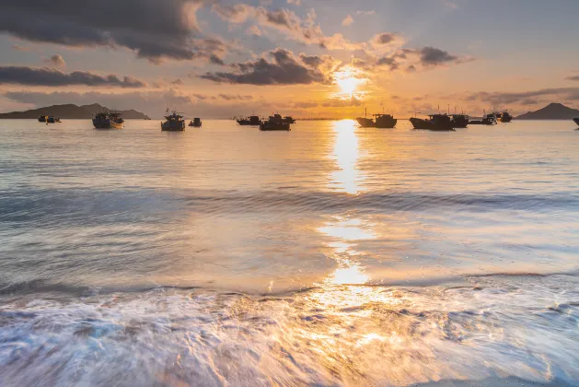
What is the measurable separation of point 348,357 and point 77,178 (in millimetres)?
23742

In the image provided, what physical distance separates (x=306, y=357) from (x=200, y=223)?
8739 millimetres

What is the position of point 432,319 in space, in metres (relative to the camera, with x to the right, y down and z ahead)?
(1.86, 1.64, 4.73)

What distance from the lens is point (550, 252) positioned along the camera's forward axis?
7996mm

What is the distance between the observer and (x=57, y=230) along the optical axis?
10945 millimetres

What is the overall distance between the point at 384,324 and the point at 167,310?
296 centimetres

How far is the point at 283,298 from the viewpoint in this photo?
5629 mm

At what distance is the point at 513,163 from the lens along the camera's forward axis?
3178 cm

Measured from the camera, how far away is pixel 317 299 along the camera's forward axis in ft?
18.0

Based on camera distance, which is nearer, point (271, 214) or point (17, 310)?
point (17, 310)

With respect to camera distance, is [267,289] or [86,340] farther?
[267,289]

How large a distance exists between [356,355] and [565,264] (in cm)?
573

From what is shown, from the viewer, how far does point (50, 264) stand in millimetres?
7477

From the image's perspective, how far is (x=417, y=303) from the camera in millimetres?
5258

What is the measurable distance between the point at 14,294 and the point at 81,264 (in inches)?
59.6

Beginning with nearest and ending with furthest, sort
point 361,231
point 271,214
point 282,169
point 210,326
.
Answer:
point 210,326
point 361,231
point 271,214
point 282,169

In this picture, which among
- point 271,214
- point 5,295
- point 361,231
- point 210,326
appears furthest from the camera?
point 271,214

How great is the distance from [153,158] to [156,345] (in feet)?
118

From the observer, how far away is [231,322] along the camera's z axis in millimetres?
4688

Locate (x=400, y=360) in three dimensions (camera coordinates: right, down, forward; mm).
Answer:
(1169, 1753, 3799)

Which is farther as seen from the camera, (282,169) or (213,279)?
(282,169)

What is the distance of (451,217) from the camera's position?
12609 mm

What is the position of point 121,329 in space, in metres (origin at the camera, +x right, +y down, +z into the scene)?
(-2.08, 1.68, 4.49)
